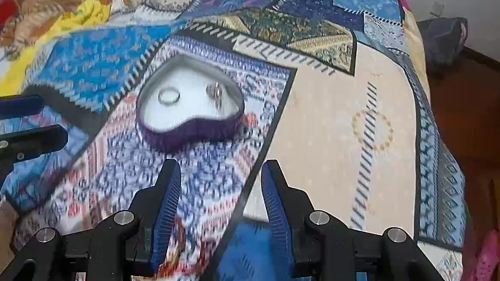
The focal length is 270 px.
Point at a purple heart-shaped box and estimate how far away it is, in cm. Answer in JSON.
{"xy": [194, 118], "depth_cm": 22.7}
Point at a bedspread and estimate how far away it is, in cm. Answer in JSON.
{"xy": [312, 31], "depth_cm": 35.6}
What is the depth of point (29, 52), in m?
0.51
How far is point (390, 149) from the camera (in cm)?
23.9
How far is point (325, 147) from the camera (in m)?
0.25
